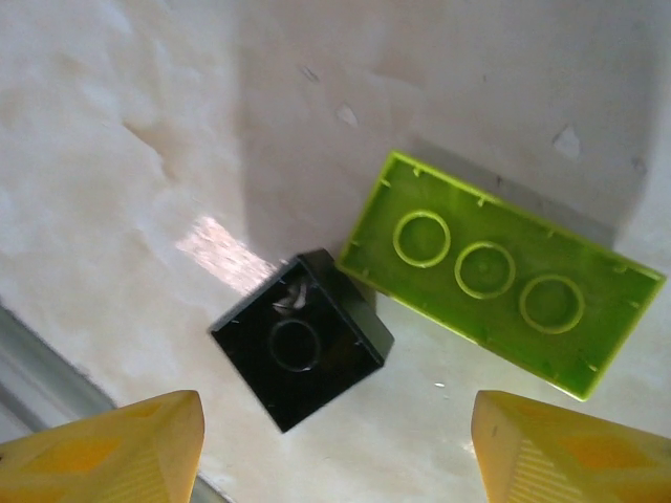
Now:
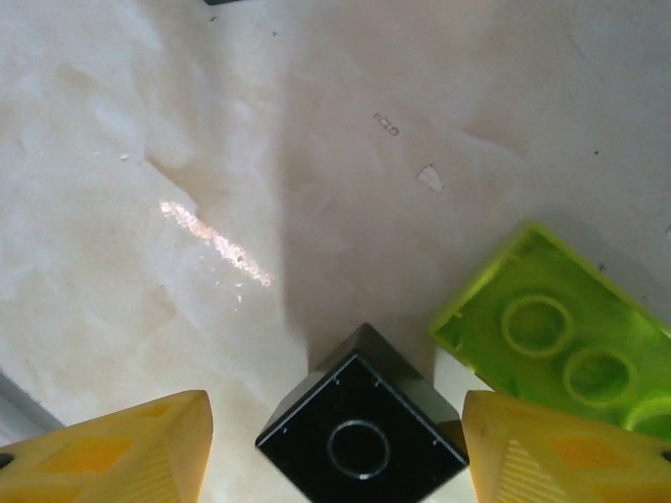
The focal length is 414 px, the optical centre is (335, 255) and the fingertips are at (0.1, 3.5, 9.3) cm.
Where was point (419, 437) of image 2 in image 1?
[345, 337]
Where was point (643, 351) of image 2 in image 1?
[517, 243]
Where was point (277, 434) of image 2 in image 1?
[228, 324]
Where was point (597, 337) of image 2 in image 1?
[476, 236]
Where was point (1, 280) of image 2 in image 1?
[14, 236]
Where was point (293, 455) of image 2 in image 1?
[240, 347]
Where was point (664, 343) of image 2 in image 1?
[534, 233]
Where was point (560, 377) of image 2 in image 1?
[452, 277]
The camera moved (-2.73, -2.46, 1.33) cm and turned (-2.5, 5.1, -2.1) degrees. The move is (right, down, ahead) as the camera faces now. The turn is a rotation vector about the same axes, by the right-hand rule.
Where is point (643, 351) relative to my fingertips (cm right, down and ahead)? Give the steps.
Same point in image 1: (517, 243)
Lens distortion: small
Without the rotation = (517, 243) rotated by (2.5, -5.1, 2.1) degrees = (475, 231)
Disparity in x = 475 - 643 = -168 px
Pixels from centre = 475 - 335 = 140 px
Depth = (focal length * move right - pixels from centre * move ahead) / disparity = (414 * (-2.73) - 140 * 1.33) / (-168) = (-1130.22 - 186.2) / (-168) = -1316.42 / (-168) = 7.8 cm
Right of the camera = (x - centre x) * depth / focal length = (643 - 335) * 7.8 / 414 = 5.8 cm
Down from the camera = (y - centre y) * depth / focal length = (351 - 255) * 7.8 / 414 = 1.8 cm
Offset = (right, down, depth) - fingertips = (5.8, 1.8, 7.8) - (0.1, 3.5, 9.3) = (5.7, -1.7, -1.5) cm
Would closing now pinch that exact spot? no
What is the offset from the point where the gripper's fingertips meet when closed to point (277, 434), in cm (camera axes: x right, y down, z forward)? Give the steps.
Same point in image 1: (228, 324)
Lens distortion: small
Without the rotation = (228, 324) rotated by (2.5, -5.1, 2.1) degrees = (186, 302)
Disparity in y = 302 - 434 = -132 px
Pixels from centre = 302 - 255 = 47 px
Depth = (focal length * move down - pixels from centre * move ahead) / disparity = (414 * (-2.46) - 47 * 1.33) / (-132) = (-1018.44 - 62.51) / (-132) = -1080.95 / (-132) = 8.2 cm
Right of the camera = (x - centre x) * depth / focal length = (277 - 335) * 8.2 / 414 = -1.1 cm
Down from the camera = (y - centre y) * depth / focal length = (434 - 255) * 8.2 / 414 = 3.5 cm
Offset = (right, down, depth) - fingertips = (-1.1, 3.5, 8.2) - (0.1, 3.5, 9.3) = (-1.2, 0.0, -1.1) cm
Would closing now pinch that exact spot? yes
